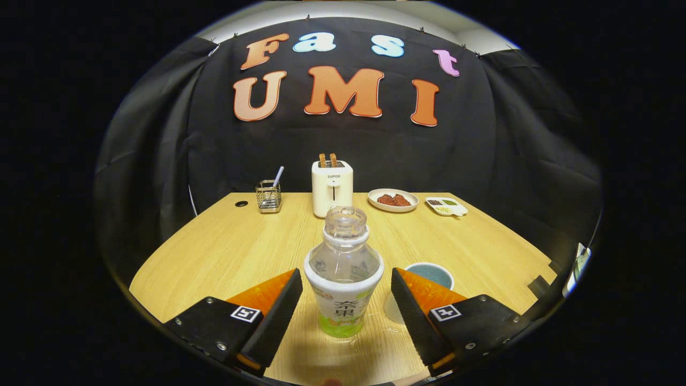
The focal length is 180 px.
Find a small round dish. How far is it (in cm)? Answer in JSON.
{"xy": [377, 192], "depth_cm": 67.9}
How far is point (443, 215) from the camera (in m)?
0.522
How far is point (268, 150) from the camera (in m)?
0.684
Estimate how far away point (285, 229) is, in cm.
42.3
